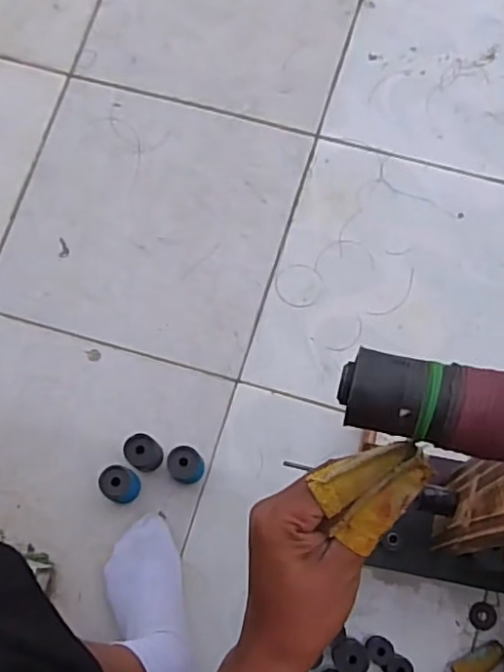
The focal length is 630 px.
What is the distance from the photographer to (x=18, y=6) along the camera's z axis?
114.6 cm

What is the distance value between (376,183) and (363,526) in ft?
2.356

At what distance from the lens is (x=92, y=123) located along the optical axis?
3.461ft

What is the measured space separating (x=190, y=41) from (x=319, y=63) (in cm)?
20.4

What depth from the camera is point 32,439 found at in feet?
2.861

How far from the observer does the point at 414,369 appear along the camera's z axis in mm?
308

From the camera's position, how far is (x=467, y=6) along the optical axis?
109.5cm

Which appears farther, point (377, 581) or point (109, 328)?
point (109, 328)

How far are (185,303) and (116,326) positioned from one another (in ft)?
0.343

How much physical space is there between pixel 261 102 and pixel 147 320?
382mm

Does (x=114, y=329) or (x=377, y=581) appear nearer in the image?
(x=377, y=581)

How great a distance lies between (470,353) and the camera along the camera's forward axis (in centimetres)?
89.4

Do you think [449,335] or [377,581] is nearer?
[377,581]

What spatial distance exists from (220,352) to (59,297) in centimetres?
25.2

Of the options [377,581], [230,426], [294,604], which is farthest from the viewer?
[230,426]

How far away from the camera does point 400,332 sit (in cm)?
91.7

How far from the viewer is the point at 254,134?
40.88 inches

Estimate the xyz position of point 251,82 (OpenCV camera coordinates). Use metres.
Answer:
(0.000, -0.371, 1.065)

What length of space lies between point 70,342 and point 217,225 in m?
0.276

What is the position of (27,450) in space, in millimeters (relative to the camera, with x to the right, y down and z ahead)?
(-310, 162, 866)

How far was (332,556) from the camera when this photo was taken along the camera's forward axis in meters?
0.359

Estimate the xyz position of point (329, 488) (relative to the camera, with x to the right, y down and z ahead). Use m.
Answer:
(0.045, 0.090, 0.356)

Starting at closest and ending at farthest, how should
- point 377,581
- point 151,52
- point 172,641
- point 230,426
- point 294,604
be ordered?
point 294,604 → point 172,641 → point 377,581 → point 230,426 → point 151,52
